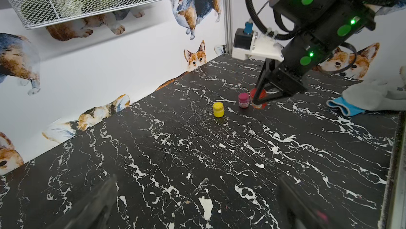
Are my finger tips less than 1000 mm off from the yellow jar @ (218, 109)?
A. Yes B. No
A.
